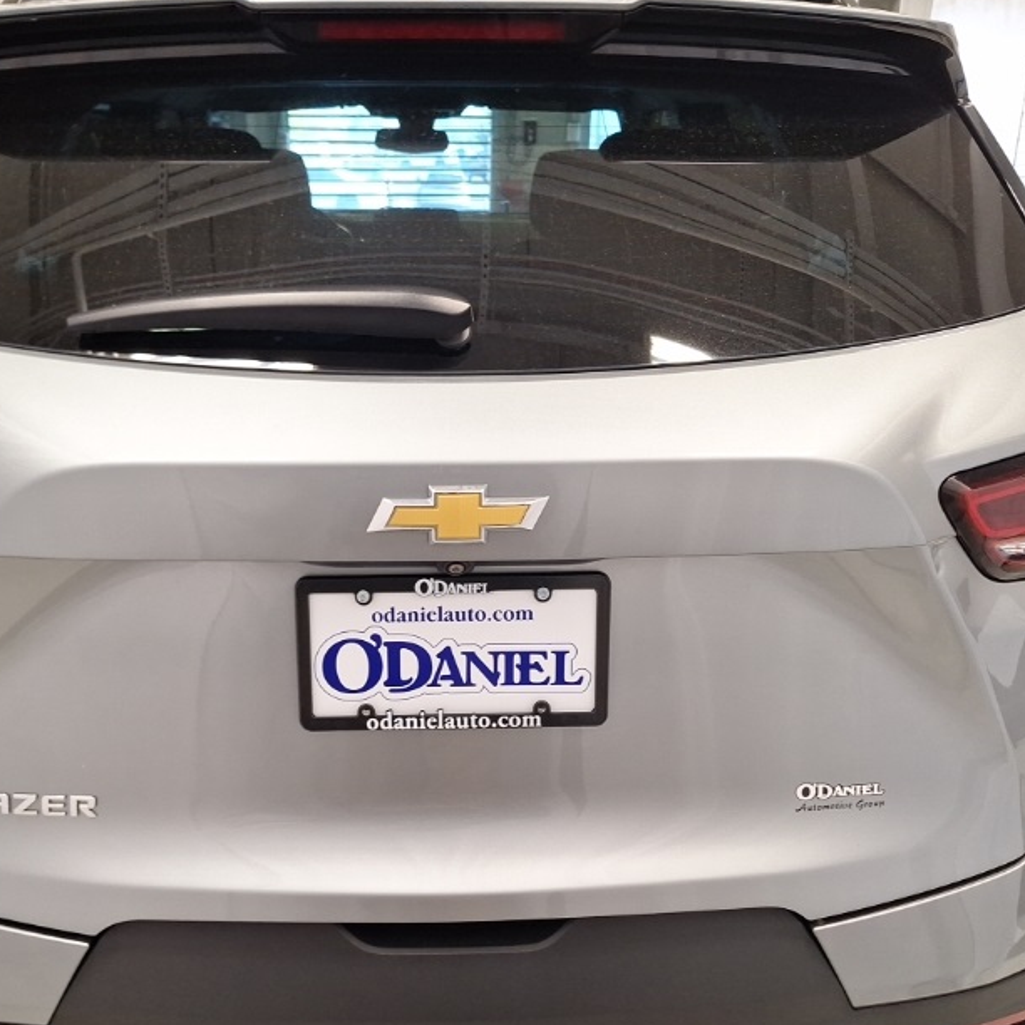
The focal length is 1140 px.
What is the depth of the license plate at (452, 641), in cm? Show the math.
Opposite edges: (298, 653), (607, 649)
Actual size ≈ 30.8 cm
Size in the image = √((607 - 298)² + (653 - 649)²) = 309 px
Distance from the camera = focal length · actual size / size in the image = 1140 · 30.8 / 309 = 113.6 cm
